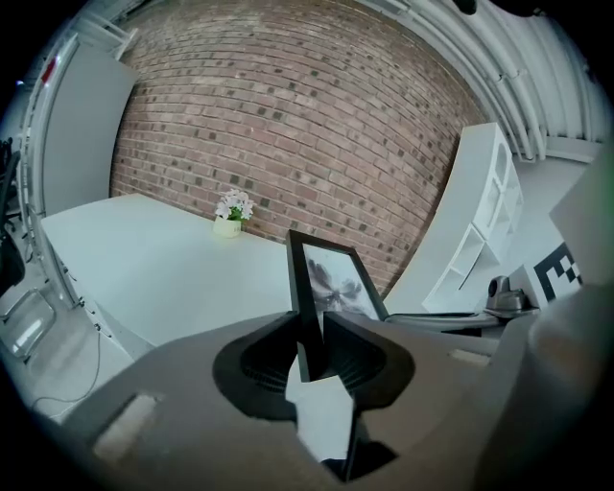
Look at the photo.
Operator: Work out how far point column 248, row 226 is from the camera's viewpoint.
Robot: 705 mm
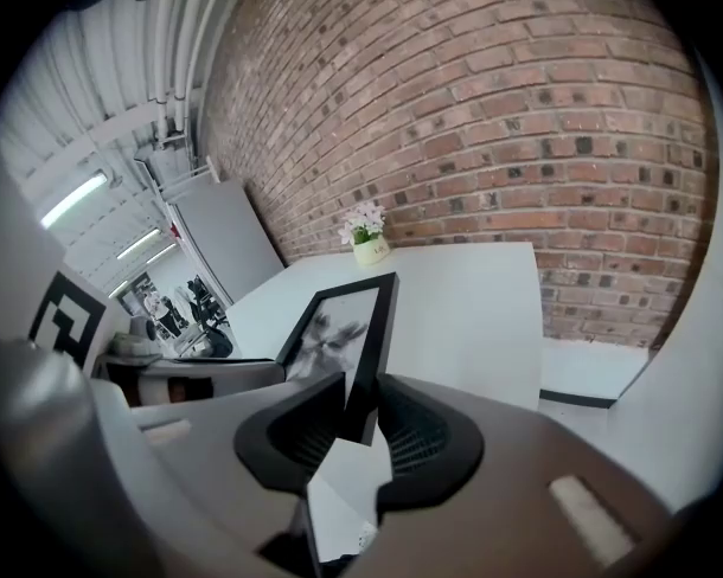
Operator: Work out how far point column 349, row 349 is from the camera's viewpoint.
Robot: 135 mm
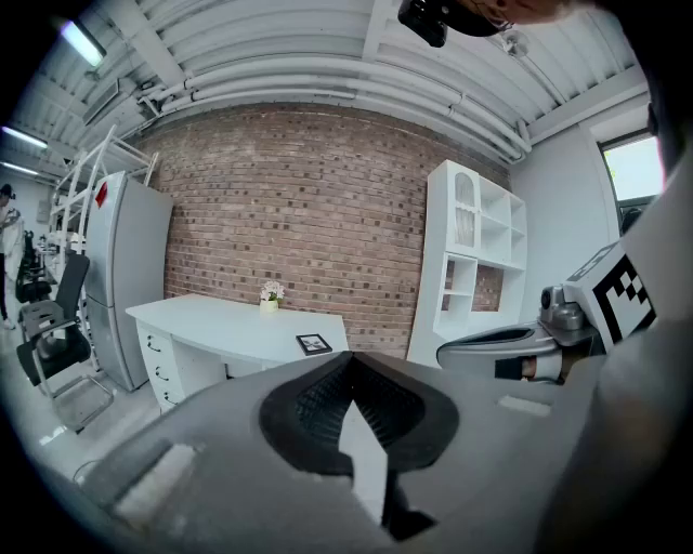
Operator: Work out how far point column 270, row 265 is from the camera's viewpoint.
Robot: 1080 mm
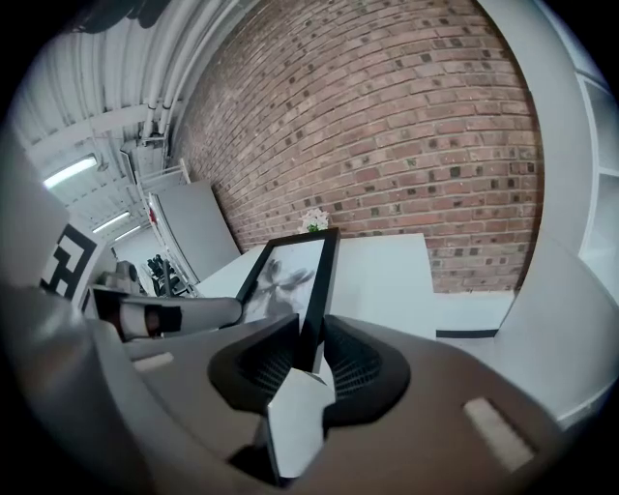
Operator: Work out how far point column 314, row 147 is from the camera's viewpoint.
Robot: 626 mm
